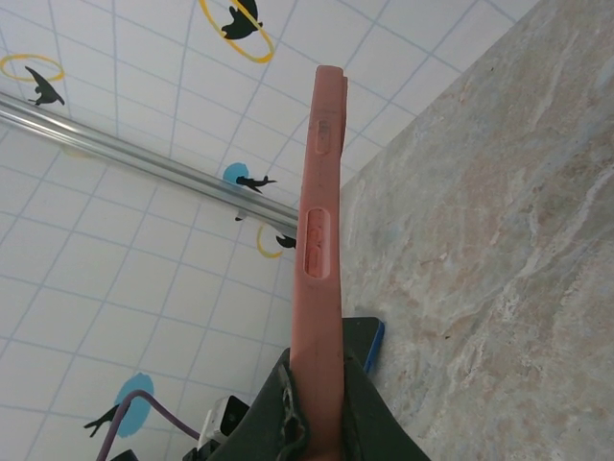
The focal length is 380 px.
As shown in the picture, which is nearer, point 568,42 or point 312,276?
point 312,276

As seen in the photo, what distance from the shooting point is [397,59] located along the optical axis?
417 mm

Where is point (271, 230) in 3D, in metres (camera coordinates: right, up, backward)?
(-0.076, 0.002, -0.739)

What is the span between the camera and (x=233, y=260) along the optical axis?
684 mm

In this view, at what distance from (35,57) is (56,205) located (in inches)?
8.48

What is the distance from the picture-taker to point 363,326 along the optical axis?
1.255 feet

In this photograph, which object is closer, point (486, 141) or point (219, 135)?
point (486, 141)

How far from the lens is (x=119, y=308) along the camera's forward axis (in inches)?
22.77

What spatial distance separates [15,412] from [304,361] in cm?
59.7

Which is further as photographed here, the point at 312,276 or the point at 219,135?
the point at 219,135

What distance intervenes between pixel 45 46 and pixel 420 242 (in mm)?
543

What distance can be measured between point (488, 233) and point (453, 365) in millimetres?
100

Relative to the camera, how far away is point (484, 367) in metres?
0.241

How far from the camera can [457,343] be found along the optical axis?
0.269m

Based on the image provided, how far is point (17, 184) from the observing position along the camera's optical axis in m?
0.580

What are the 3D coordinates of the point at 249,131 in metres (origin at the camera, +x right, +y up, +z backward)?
(-0.092, 0.151, -0.568)

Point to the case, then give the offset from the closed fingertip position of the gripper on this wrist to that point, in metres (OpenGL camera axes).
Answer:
(319, 240), offset (0.000, 0.032, 0.002)

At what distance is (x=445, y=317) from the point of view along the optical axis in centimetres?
29.0
